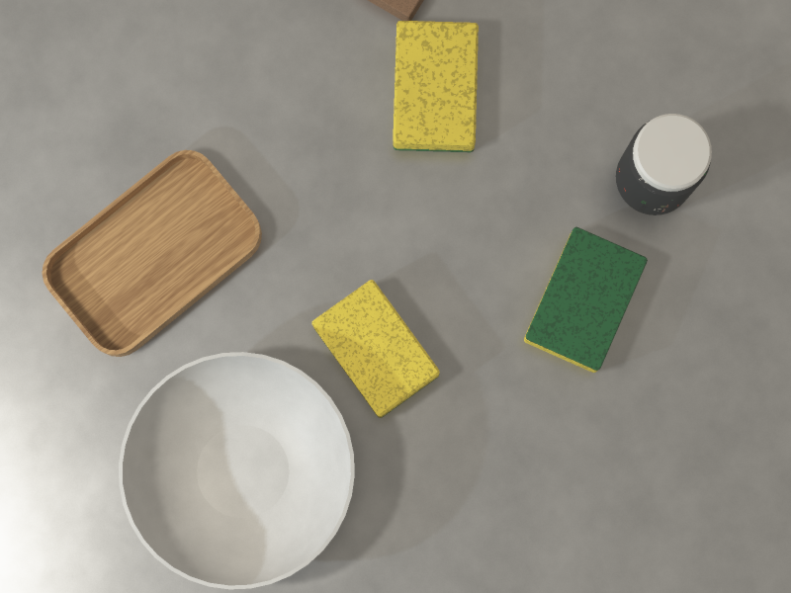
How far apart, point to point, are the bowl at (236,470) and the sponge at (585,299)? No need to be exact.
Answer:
Approximately 1 foot
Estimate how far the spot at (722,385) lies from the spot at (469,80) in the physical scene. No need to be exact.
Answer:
Approximately 1 foot
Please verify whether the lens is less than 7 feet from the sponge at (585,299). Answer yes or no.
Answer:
Yes
